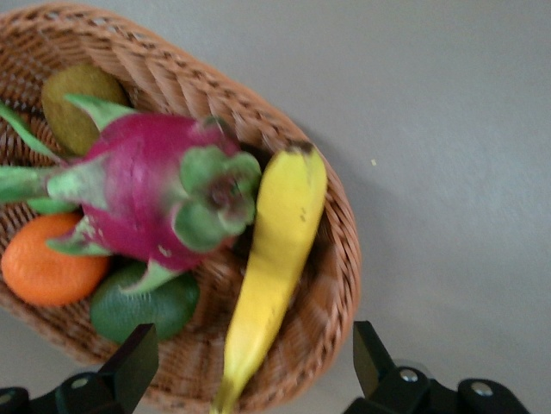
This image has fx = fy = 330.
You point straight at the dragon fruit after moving 4.6 cm left and 7.1 cm up.
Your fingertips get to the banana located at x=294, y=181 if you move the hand 1.9 cm right, 7.2 cm up and 1.2 cm forward.
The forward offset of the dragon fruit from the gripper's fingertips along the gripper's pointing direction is 1.3 cm.
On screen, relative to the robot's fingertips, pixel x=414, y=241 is higher.
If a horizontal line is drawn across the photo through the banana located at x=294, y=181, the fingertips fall below it.
